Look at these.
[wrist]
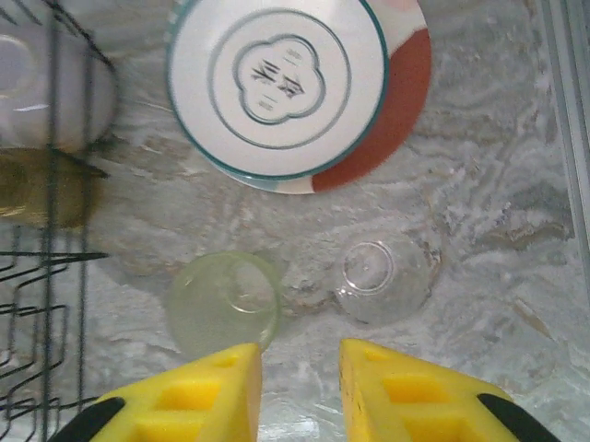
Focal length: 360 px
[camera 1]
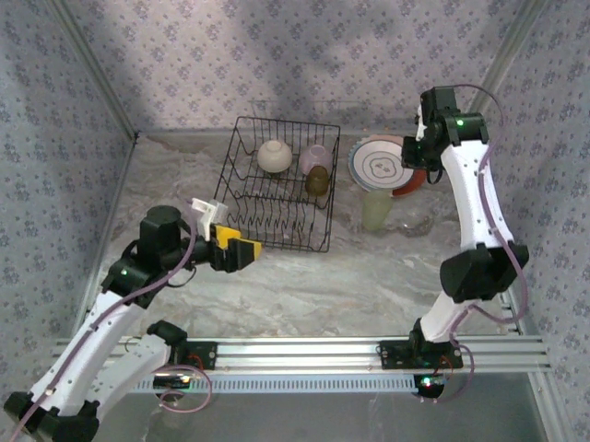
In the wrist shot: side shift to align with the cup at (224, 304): left 5 centimetres
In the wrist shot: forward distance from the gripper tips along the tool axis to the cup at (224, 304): 13 centimetres
